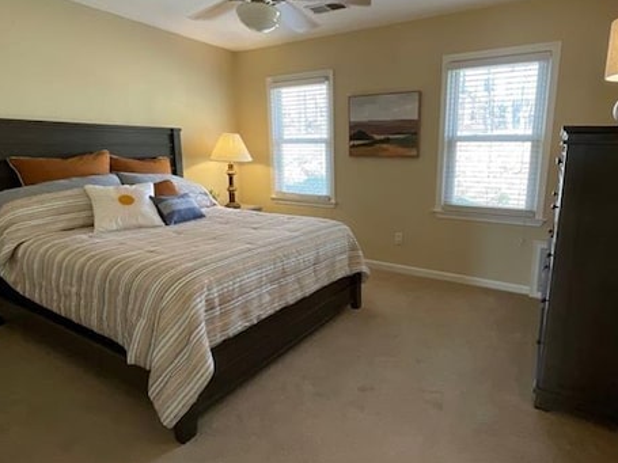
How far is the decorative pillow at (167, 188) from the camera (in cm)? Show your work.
Edge pixels: (154, 191), (179, 191)
Physical size ≈ 20.6 cm
Apparent size = 179 - 154 = 25 px
Focal length ≈ 360 px
Depth = focal length × physical size / apparent size = 360 × 20.6 / 25 = 296.6 cm
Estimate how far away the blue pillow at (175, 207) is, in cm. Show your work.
Edge pixels: (153, 199), (204, 216)
Physical size ≈ 41.7 cm
Apparent size = √((204 - 153)² + (216 - 199)²) = 54 px
Depth = focal length × physical size / apparent size = 360 × 41.7 / 54 = 278.0 cm
